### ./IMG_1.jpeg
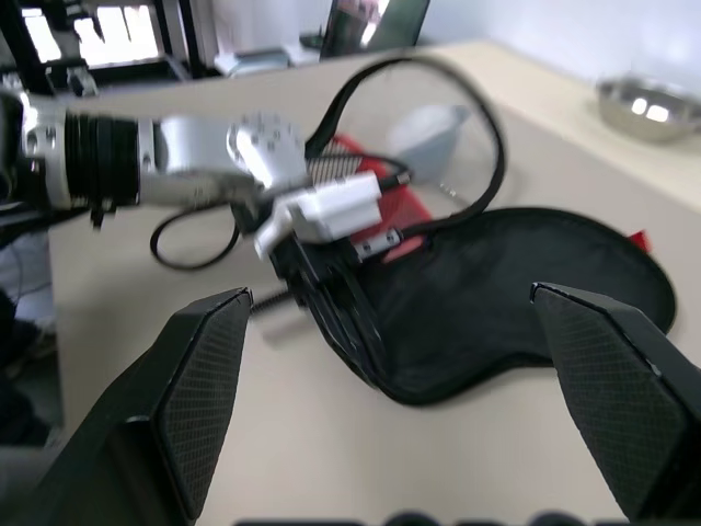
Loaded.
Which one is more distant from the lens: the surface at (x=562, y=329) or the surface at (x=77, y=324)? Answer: the surface at (x=77, y=324)
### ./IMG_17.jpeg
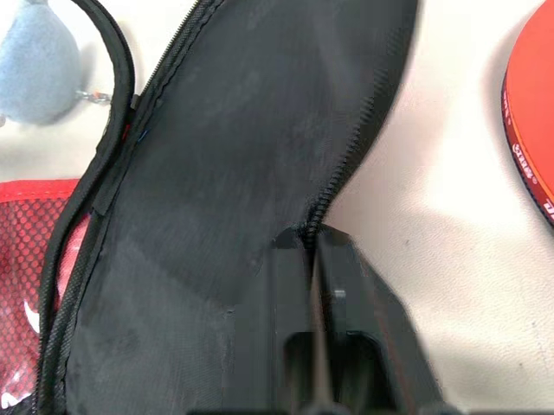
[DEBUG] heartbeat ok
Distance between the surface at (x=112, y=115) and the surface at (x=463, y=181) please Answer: approximately 17.7 cm
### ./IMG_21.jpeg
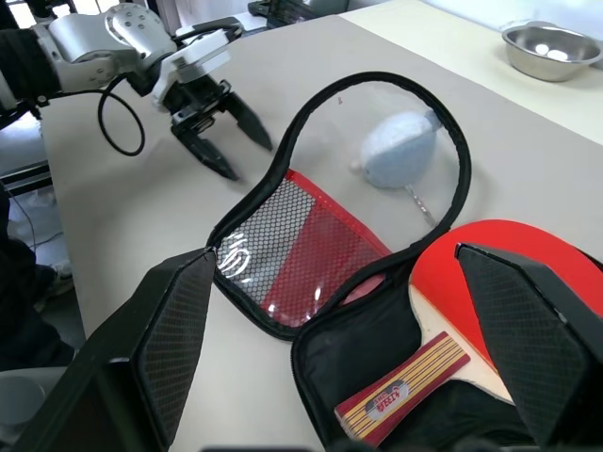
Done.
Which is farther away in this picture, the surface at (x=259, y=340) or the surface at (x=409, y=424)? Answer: the surface at (x=259, y=340)
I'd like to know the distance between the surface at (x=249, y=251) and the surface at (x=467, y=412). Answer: approximately 20.2 cm
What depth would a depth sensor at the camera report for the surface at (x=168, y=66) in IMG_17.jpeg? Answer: approximately 19.5 cm
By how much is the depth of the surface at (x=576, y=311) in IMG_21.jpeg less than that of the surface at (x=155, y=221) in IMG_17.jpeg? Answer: 8.3 cm
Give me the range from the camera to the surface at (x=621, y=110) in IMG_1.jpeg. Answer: approximately 62.0 cm
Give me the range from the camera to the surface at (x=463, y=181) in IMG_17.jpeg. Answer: approximately 12.1 cm
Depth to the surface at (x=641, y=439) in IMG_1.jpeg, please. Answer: approximately 6.8 cm
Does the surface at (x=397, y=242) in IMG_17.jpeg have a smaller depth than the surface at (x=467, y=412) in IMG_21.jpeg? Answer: yes
